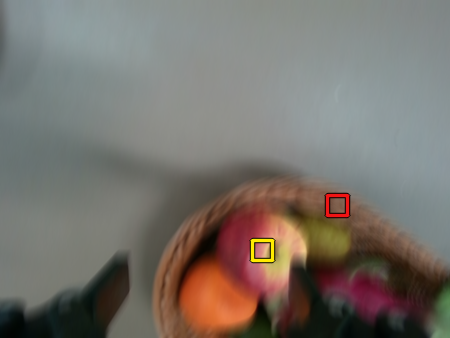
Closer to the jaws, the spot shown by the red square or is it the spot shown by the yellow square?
The spot shown by the yellow square

